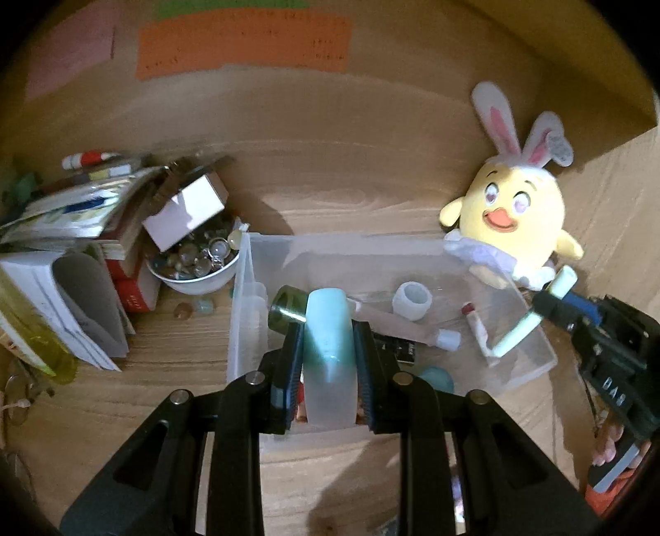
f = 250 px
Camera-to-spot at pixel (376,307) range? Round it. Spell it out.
twenty-six centimetres

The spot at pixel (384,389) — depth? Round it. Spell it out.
seven centimetres

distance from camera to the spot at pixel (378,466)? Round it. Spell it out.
fifteen centimetres

